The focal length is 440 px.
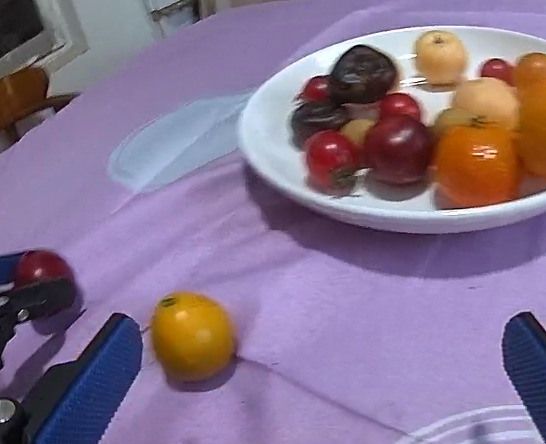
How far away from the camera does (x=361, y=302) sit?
0.649ft

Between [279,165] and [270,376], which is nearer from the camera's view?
[270,376]

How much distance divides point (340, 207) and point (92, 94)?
20.89 inches

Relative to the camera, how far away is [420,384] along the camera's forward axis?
15.9 cm

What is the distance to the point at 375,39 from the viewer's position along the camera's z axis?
14.16 inches

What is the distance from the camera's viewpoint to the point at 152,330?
0.583ft

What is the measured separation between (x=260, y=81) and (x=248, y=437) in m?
0.358

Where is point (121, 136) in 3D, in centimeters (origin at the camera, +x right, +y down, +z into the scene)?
(-15.9, -8.6, 43.2)

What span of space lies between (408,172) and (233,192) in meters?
0.121

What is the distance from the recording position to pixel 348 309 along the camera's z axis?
198 mm

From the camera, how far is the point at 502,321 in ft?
0.546

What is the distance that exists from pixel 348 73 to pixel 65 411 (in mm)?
251

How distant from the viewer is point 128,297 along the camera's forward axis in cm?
24.2

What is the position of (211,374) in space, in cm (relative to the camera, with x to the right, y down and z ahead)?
(-2.7, 6.5, 17.9)

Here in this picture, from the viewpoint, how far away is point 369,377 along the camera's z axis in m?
0.168

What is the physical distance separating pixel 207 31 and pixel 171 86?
23.3 cm

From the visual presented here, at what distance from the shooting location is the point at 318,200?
20.3 cm

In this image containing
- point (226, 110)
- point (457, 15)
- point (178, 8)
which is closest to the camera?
point (226, 110)

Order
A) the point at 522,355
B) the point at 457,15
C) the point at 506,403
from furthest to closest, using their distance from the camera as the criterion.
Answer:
the point at 457,15 → the point at 506,403 → the point at 522,355

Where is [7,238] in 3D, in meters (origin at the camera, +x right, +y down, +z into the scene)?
(-0.237, 0.017, 0.341)

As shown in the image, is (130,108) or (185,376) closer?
(185,376)

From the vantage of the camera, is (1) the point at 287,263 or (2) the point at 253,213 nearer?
(1) the point at 287,263

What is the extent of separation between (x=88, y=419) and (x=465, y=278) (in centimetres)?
16.8
